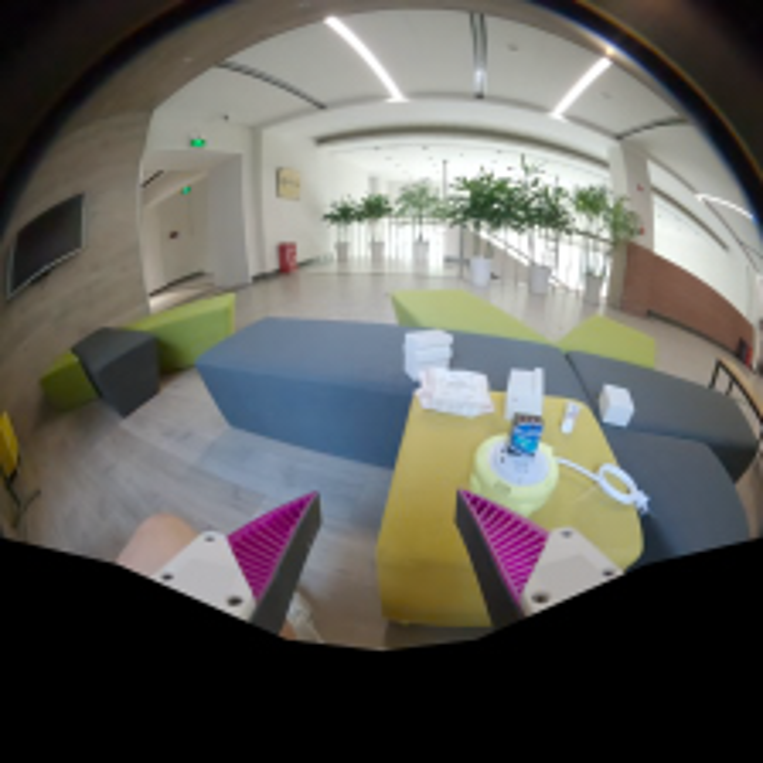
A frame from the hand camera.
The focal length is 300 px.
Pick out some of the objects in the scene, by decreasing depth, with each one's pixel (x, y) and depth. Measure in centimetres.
potted green plant: [342, 216]; 565.3 cm
potted green plant: [372, 209]; 547.9 cm
potted green plant: [417, 202]; 528.3 cm
red fire extinguisher box: [287, 250]; 482.0 cm
potted green plant: [475, 202]; 328.3 cm
potted green plant: [553, 216]; 308.0 cm
potted green plant: [590, 202]; 278.4 cm
green bench: [185, 332]; 155.7 cm
green bench: [413, 308]; 137.2 cm
white tissue pack: [461, 393]; 55.7 cm
white box: [614, 407]; 55.5 cm
white box: [522, 393]; 50.3 cm
yellow ottoman: [424, 567]; 31.4 cm

